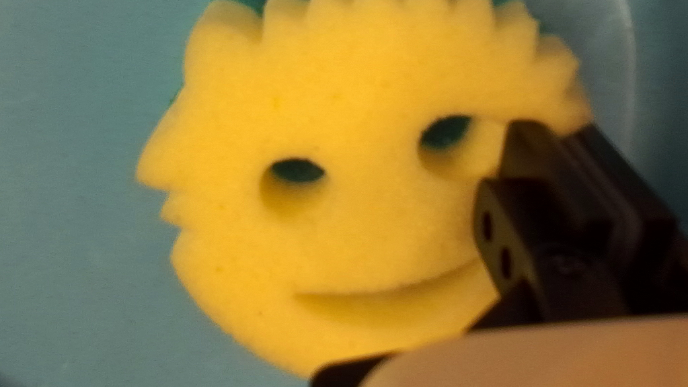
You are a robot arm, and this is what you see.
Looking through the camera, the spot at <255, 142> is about 15.0cm away.
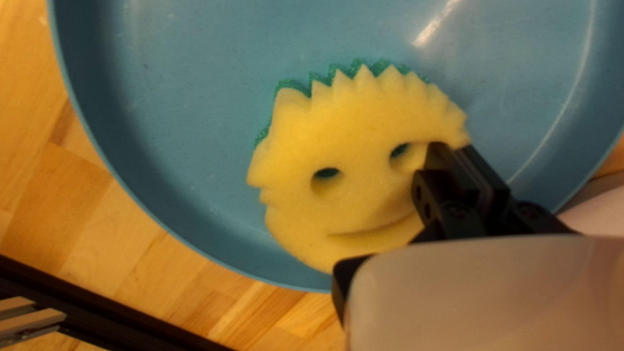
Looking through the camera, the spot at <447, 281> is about 7.0cm away.
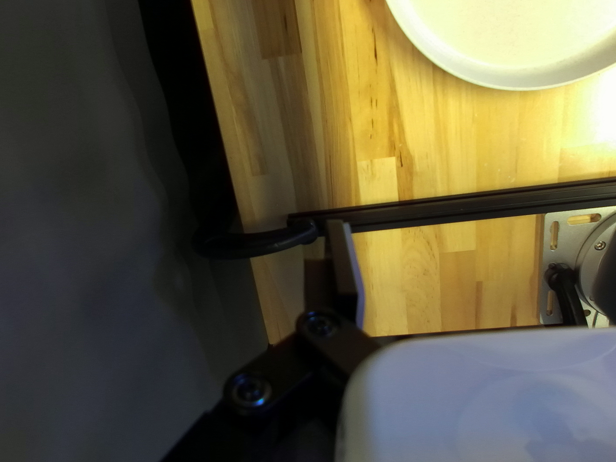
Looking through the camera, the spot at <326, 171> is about 42.0cm away.
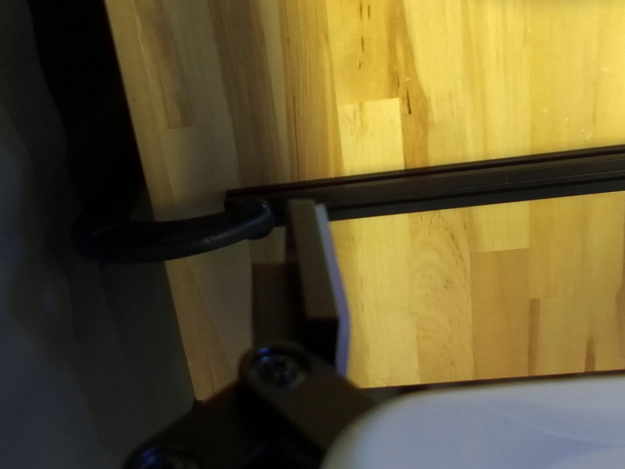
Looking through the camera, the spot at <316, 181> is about 43.5cm away.
